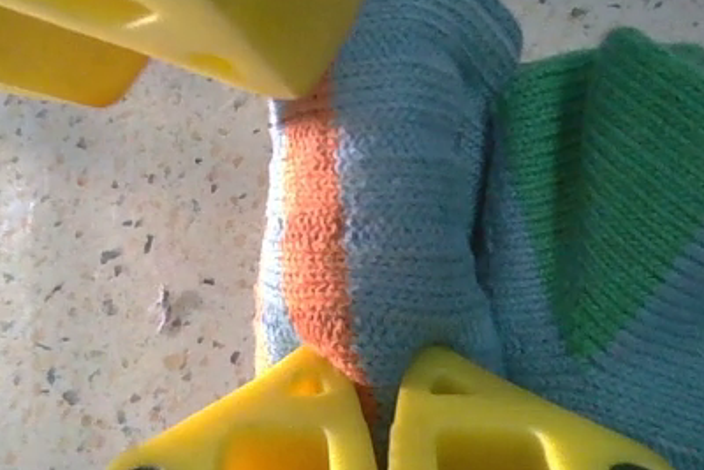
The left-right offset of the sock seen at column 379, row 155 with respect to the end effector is 1 mm left.
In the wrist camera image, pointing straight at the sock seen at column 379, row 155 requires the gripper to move up.
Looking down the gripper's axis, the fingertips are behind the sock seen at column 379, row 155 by 7 mm.
